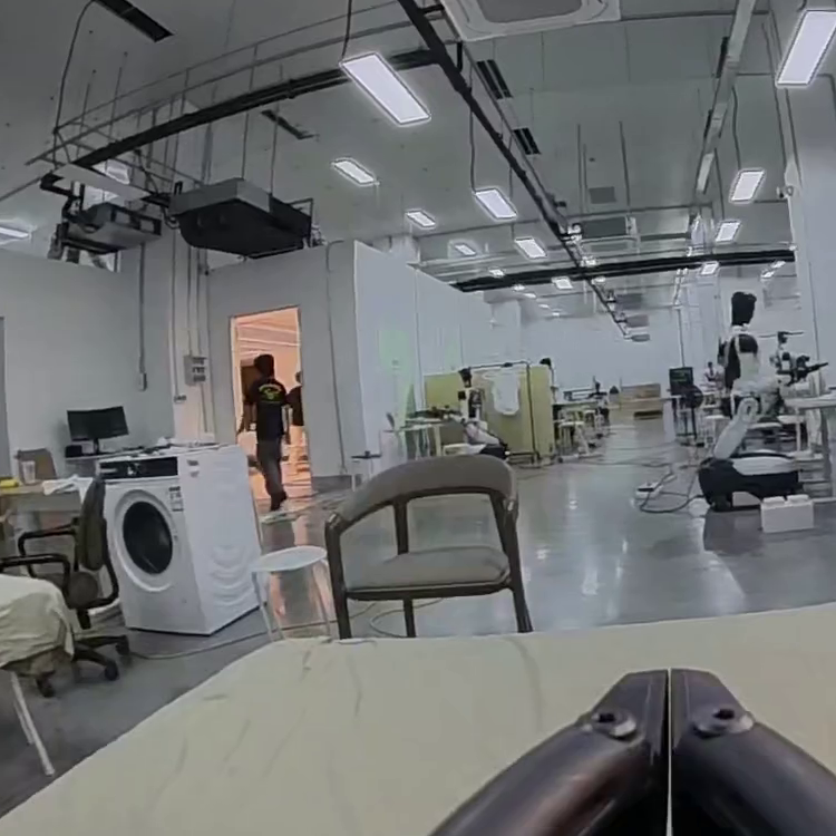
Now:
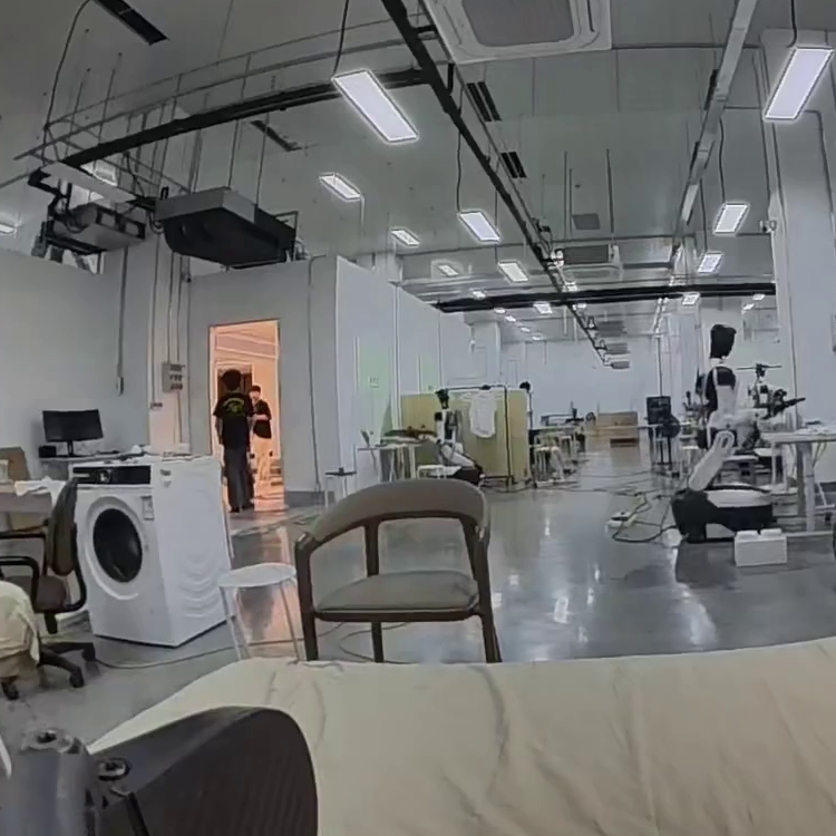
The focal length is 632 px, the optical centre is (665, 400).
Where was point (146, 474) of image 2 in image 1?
[173, 465]
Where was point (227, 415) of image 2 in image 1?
[261, 401]
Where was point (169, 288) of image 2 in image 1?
[188, 281]
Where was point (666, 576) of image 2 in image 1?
[693, 545]
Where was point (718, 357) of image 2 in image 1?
[739, 325]
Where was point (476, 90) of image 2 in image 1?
[486, 68]
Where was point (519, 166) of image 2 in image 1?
[533, 142]
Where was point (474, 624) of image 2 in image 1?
[505, 597]
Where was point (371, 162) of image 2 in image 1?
[384, 145]
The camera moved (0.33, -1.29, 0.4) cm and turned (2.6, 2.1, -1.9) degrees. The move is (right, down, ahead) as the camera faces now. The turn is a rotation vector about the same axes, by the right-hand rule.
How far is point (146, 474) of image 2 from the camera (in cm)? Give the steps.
Match in image 1: (173, 465)
Lens distortion: too large to triangulate
Depth ≈ 213.6 cm
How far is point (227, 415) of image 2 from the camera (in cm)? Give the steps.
Match in image 1: (261, 401)
Lens distortion: too large to triangulate
Depth ≈ 649.9 cm
